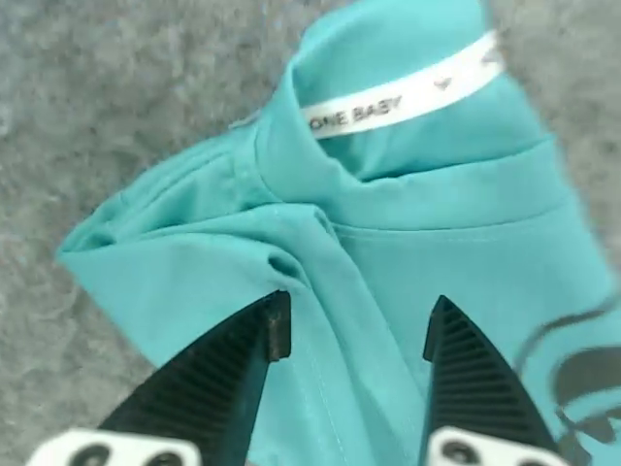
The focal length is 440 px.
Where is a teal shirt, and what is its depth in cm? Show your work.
Position in the image: (417, 223)
Endpoints: (71, 232), (592, 232)
Apparent size = 592 − 71 = 521 px
Actual size ≈ 15.7 cm
Depth = focal length × actual size / apparent size = 440 × 15.7 / 521 = 13.3 cm
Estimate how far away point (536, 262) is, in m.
0.14
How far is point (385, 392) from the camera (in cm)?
14.4
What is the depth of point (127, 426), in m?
0.08
